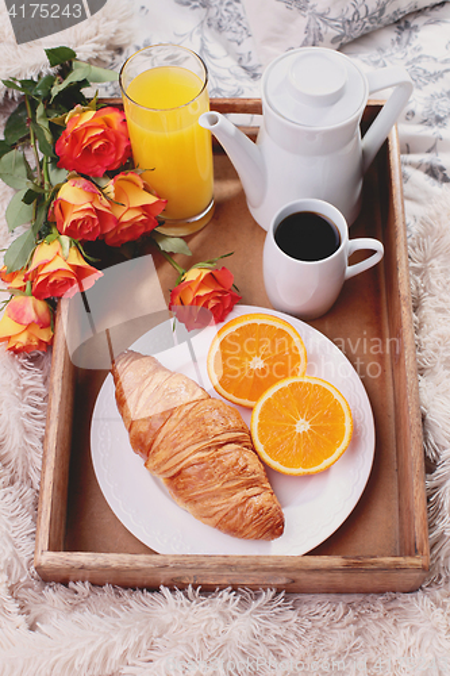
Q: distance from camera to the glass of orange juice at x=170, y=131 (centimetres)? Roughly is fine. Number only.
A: 64
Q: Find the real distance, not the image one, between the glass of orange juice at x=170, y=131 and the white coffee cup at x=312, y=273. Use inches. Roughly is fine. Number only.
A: 6
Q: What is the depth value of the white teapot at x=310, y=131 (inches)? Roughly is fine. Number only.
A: 24
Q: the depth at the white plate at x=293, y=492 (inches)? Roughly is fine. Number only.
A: 24
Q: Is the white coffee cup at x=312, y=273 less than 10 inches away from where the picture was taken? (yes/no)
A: No.
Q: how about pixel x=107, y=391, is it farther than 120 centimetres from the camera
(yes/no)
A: No.
